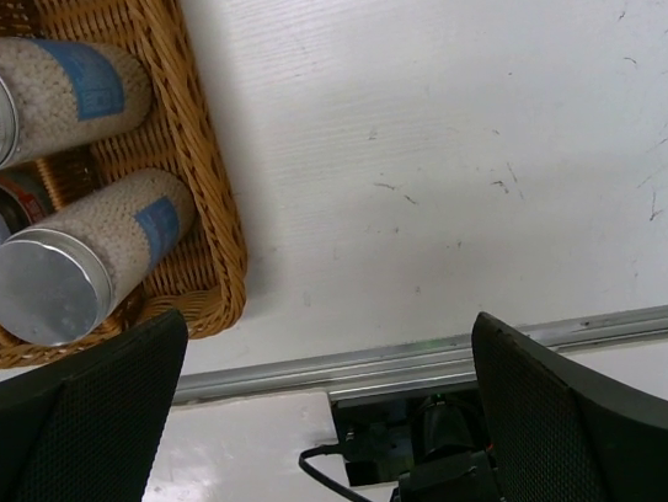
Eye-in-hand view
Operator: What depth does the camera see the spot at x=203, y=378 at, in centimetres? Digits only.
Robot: 44.5
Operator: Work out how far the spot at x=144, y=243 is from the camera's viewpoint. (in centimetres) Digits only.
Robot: 28.3
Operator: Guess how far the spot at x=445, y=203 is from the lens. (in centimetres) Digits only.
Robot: 36.7
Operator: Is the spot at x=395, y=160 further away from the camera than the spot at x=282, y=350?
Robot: No.
